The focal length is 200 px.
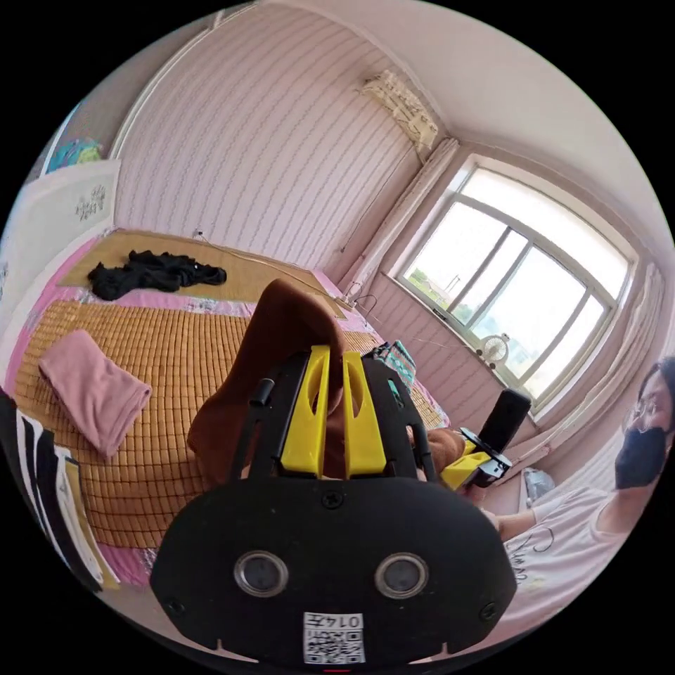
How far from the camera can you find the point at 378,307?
2235 millimetres

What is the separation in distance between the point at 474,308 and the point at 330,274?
1641 mm

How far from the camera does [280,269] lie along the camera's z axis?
1.589 meters

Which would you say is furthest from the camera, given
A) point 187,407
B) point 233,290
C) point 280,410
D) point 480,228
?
point 480,228

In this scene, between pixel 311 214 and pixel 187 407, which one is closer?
pixel 187 407

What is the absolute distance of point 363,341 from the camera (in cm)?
136.2

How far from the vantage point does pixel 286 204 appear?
4.835ft

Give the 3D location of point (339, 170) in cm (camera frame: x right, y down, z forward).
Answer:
(-0.3, -162.4, 142.9)

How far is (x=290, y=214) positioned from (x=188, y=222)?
907mm

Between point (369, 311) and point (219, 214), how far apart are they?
1844 millimetres

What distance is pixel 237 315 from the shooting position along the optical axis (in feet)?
2.811

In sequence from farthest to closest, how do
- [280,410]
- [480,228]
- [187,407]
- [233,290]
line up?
[480,228]
[233,290]
[187,407]
[280,410]

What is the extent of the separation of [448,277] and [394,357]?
1.387 meters

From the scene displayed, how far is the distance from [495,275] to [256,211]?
2.235 meters

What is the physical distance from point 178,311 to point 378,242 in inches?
80.48

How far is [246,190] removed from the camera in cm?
121.7

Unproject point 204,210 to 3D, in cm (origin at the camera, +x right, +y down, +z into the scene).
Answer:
(-108.5, -107.1, 114.5)

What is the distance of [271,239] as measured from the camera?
64.86 inches

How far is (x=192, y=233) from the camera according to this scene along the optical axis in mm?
1208

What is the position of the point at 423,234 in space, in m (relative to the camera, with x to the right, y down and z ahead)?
(0.964, -1.258, 1.951)

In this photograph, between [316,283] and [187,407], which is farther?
[316,283]

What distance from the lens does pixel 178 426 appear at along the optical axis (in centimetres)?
38.4
